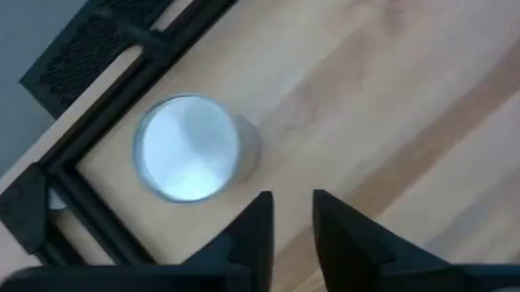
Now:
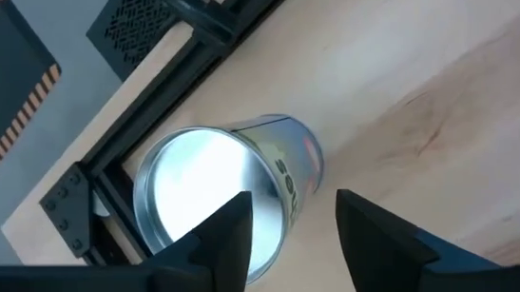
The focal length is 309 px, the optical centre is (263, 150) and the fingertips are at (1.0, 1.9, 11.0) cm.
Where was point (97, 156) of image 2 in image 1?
[52, 158]
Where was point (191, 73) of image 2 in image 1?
[138, 83]
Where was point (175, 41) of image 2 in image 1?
[125, 60]
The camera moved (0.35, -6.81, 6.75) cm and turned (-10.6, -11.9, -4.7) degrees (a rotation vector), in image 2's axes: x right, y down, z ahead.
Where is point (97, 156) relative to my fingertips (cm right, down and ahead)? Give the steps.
In image 1: (52, 158)
Lens distortion: small
With the camera's turn undone = (52, 158) rotated by (10.6, 11.9, 4.7) degrees = (135, 89)
Disparity in y = 89 - 156 = -67 px
Pixels from centre = 89 - 150 = -61 px
Depth = (focal length * move down - pixels from centre * move ahead) / disparity = (309 * (-6.81) - (-61) * 6.75) / (-67) = (-2104.29 - (-411.75)) / (-67) = -1692.54 / (-67) = 25.3 cm
Right of the camera: about -13.8 cm
Down from the camera: about 0.5 cm
From the fingertips = (right, down, depth) - fingertips = (-13.8, 0.5, 25.3) - (1.0, 1.9, 11.0) = (-14.8, -1.4, 14.3) cm
Between the fingers? no
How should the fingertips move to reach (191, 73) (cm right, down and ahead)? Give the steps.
In image 1: (138, 83)
Lens distortion: small
With the camera's turn undone = (138, 83) rotated by (10.6, 11.9, 4.7) degrees = (211, 18)
Disparity in y = 18 - 73 = -55 px
Pixels from centre = 18 - 150 = -132 px
Depth = (focal length * move down - pixels from centre * move ahead) / disparity = (309 * (-6.81) - (-132) * 6.75) / (-55) = (-2104.29 - (-891)) / (-55) = -1213.29 / (-55) = 22.1 cm
Right of the camera = (x - centre x) * depth / focal length = (191 - 263) * 22.1 / 309 = -5.1 cm
Down from the camera = (y - centre y) * depth / focal length = (73 - 150) * 22.1 / 309 = -5.5 cm
From the fingertips = (right, down, depth) - fingertips = (-5.1, -5.5, 22.1) - (1.0, 1.9, 11.0) = (-6.1, -7.4, 11.1) cm
Between the fingers? no
